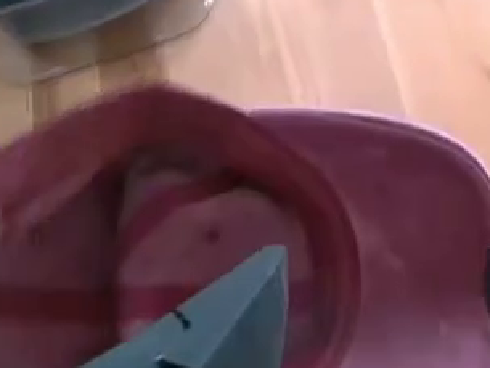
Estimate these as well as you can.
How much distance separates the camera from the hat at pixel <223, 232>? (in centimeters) 28.3 centimeters
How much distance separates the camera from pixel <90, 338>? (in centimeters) 27.8 centimeters
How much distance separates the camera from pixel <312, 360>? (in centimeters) 25.2 centimeters
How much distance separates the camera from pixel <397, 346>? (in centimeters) 24.8 centimeters
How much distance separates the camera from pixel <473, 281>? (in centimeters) 24.6 centimeters
